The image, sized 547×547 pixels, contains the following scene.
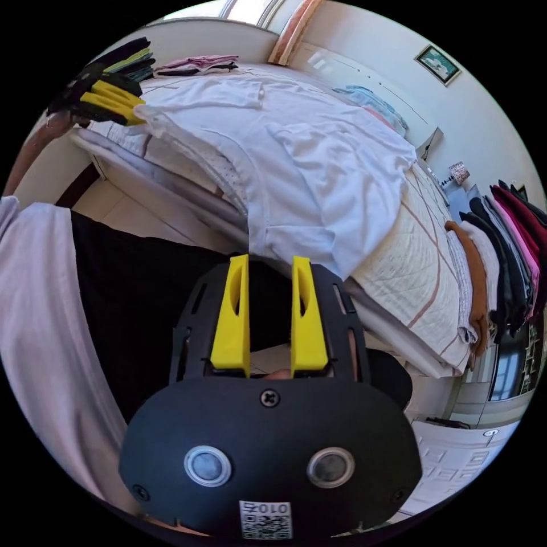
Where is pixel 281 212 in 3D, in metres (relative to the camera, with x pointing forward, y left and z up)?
(0.188, -0.010, 0.082)

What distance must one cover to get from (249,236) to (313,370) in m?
0.184

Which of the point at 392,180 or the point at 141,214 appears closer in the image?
the point at 392,180

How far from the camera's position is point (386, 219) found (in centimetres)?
16.8

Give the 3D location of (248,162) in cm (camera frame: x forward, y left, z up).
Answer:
(16.5, 3.1, 14.4)

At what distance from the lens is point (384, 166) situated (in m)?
0.191

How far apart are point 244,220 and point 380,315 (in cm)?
28.4

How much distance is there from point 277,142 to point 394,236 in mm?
205

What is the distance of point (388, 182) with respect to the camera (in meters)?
0.189

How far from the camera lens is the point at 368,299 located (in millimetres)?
232

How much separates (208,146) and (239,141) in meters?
0.043

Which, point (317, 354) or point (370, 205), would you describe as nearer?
point (317, 354)

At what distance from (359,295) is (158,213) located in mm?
909

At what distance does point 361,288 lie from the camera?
0.721 ft

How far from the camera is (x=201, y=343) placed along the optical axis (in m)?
0.065

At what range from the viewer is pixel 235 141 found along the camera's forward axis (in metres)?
0.154

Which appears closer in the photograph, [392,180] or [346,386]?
[346,386]

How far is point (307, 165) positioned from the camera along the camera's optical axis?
16.5 cm

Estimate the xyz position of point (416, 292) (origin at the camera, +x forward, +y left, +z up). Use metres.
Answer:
(0.200, -0.237, -0.021)

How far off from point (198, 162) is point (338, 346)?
257 mm

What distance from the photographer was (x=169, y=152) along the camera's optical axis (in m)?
0.167

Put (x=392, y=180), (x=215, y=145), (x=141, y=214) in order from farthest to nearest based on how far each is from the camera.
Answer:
(x=141, y=214), (x=392, y=180), (x=215, y=145)

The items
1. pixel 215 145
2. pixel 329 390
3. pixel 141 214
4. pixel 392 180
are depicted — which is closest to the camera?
pixel 329 390
